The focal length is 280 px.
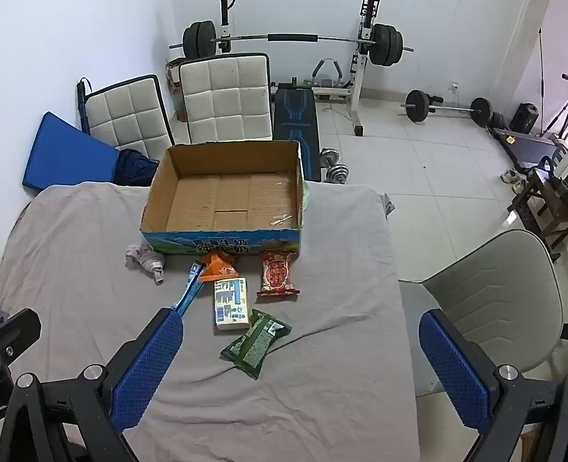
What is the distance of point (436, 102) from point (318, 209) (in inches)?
87.75

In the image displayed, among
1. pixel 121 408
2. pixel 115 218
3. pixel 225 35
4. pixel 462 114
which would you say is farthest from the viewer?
pixel 462 114

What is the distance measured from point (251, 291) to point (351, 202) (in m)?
0.310

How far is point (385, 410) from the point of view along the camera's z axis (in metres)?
0.400

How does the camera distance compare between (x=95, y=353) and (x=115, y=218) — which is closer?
(x=95, y=353)

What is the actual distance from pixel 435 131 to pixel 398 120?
12.57 inches

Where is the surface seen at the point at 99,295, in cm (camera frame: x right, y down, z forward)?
(-40.2, 13.8, 51.2)

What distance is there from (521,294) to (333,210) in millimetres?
505

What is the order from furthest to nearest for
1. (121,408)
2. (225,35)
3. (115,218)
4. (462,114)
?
(462,114), (225,35), (115,218), (121,408)

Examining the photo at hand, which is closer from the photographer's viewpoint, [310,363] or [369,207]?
[310,363]

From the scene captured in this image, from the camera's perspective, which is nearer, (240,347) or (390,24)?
(240,347)

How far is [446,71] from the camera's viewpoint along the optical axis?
1.840 m

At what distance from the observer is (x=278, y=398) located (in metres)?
0.420

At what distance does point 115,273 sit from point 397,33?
1.870 meters

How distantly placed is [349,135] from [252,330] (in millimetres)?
1700

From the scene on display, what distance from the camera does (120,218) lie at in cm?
62.6

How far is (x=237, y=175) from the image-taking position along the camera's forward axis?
692 millimetres

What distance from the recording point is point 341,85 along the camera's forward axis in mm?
1981

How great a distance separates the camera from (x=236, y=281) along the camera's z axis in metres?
0.504

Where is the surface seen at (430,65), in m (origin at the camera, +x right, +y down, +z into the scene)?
(1.183, -1.364, 1.825)

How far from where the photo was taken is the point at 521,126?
6.534 feet

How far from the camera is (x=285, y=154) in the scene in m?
0.638

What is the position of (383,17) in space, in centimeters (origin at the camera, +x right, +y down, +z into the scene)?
(69.1, -154.6, 153.5)
